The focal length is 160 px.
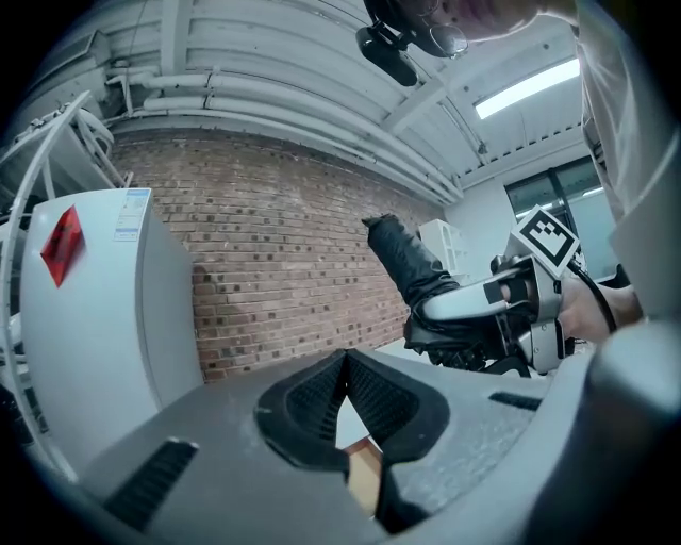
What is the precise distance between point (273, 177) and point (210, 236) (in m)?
0.600

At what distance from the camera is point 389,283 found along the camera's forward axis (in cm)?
146.1

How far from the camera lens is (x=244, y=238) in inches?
33.72

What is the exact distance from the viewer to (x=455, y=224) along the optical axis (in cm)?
241.1

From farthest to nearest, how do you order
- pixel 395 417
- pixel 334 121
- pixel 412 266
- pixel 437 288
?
1. pixel 334 121
2. pixel 412 266
3. pixel 437 288
4. pixel 395 417

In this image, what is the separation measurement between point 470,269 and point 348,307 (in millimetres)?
2281

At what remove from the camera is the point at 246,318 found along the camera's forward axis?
803 millimetres

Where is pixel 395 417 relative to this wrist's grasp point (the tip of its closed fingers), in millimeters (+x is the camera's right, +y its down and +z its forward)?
(19, 19, -49)

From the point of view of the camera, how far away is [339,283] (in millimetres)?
1167

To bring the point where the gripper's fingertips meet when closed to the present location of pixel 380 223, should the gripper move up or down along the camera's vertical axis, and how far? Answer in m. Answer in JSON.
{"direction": "up", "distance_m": 0.131}

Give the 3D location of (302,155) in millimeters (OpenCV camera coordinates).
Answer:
(-316, -973, 1161)

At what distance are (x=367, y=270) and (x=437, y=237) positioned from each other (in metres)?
1.007

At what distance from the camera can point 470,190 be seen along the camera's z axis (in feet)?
6.964

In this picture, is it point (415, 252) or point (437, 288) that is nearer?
point (437, 288)

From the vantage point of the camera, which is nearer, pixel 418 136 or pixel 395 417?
pixel 395 417

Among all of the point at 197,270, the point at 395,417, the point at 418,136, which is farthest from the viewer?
the point at 418,136

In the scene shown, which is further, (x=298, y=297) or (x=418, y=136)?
(x=418, y=136)

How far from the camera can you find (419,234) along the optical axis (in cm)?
192.8

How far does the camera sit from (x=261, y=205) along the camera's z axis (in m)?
0.934

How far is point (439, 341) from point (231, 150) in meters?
1.456

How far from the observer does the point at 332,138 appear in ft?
3.690

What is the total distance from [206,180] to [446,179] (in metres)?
2.577

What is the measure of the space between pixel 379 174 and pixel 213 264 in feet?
6.062

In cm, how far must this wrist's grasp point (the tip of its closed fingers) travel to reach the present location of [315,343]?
99.1

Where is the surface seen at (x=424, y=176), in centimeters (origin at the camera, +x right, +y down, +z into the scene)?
(104.8, -120.6, 171.8)

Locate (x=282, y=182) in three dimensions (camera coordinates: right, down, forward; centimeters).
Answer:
(-41.6, -64.4, 103.5)

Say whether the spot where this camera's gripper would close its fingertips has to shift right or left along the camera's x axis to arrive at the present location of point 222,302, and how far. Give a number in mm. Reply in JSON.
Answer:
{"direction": "left", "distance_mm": 641}
